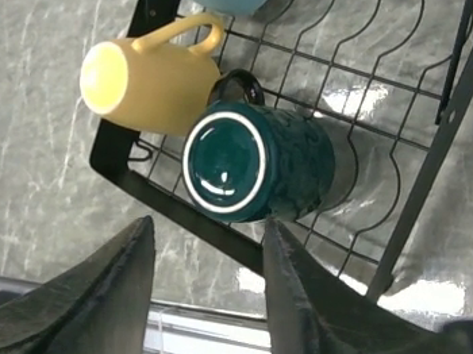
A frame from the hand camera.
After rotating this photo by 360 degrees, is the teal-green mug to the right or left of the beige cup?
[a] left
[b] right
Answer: b
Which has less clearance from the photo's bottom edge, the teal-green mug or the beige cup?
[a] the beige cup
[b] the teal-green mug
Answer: b
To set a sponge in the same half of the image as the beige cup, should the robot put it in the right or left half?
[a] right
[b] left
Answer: b
